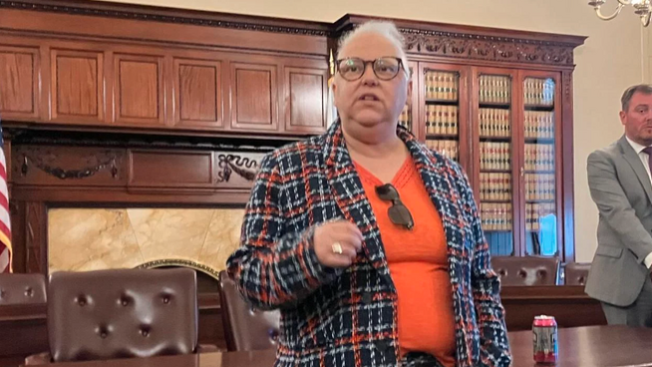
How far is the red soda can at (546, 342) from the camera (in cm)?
198.8
